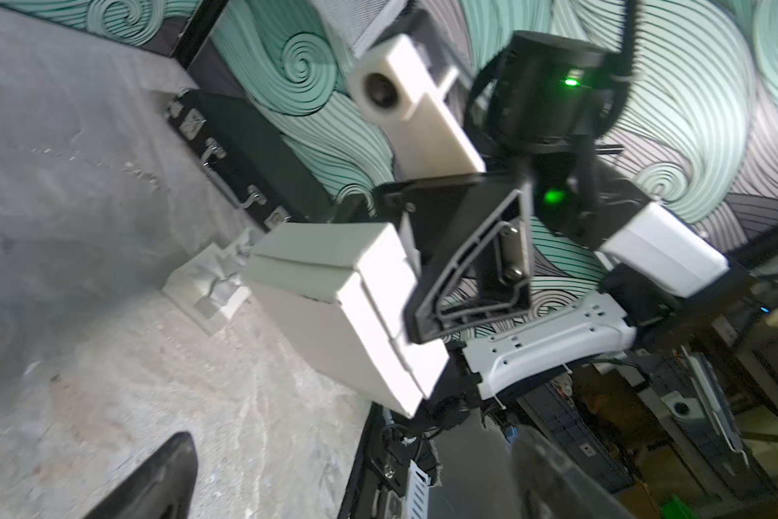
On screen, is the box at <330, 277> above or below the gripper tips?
above
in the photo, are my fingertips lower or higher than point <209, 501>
higher
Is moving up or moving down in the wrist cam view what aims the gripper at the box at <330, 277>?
up
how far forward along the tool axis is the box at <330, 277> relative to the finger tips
~50 mm
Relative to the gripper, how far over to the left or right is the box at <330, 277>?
left: 9 mm
